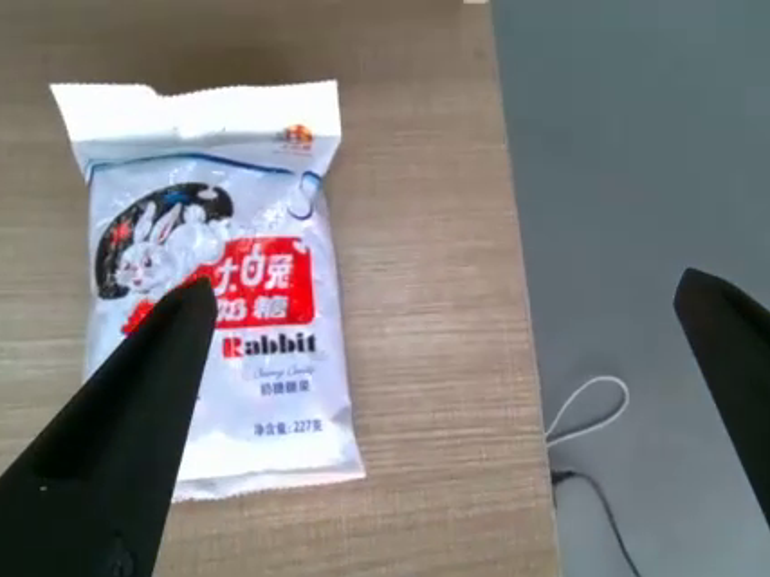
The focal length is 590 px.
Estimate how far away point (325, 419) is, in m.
0.280
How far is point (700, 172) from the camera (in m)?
1.107
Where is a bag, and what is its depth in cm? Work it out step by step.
Location: (204, 163)
Edges: (195, 92), (223, 497)
Size in the image = √((223 - 195)² + (497 - 92)²) = 406 px
True size ≈ 19.7 cm
Distance from the camera = focal length · true size / size in the image = 590 · 19.7 / 406 = 28.6 cm
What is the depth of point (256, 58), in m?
0.348
